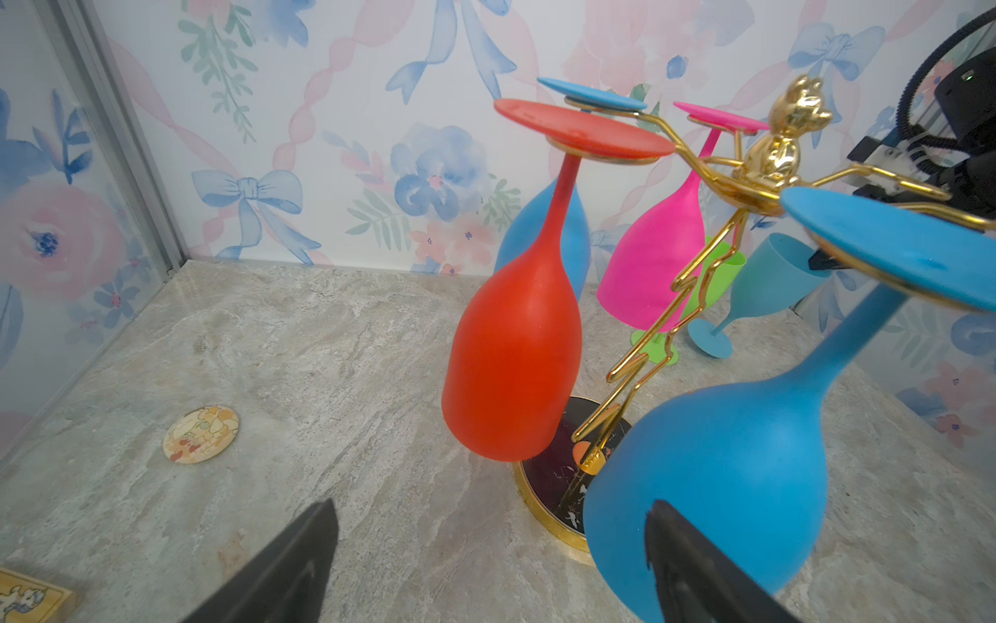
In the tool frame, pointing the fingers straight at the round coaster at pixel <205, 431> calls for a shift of 10.5 in to the left and 5.9 in down.
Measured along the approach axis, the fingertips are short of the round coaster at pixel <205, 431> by 7.6 in.
